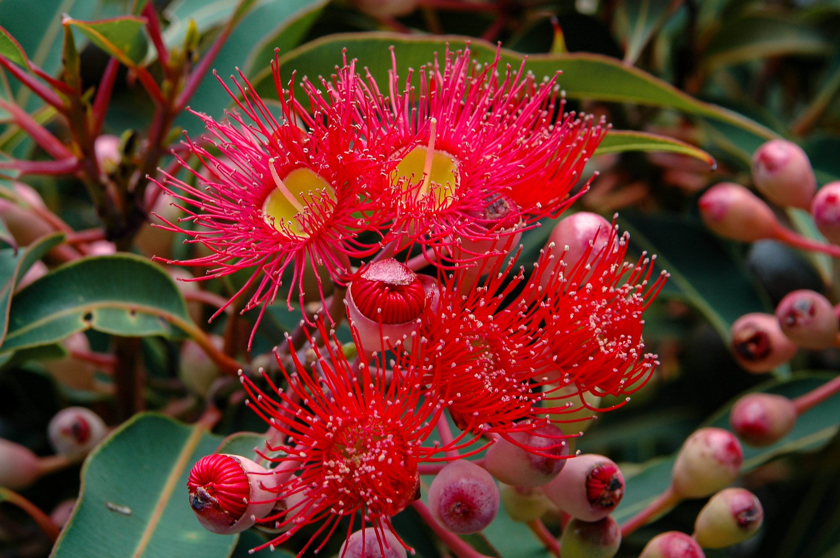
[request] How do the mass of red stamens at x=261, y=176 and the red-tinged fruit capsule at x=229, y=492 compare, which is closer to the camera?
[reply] Going with the red-tinged fruit capsule.
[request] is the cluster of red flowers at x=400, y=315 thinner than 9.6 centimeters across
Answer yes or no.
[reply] yes
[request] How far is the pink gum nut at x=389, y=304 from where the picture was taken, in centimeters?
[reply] 14.2 centimeters from the camera.
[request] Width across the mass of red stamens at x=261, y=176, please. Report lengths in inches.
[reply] I'd say 1.3 inches.
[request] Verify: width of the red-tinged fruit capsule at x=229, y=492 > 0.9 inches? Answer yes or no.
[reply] no
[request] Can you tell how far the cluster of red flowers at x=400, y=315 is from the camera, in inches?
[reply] Around 5.6 inches.
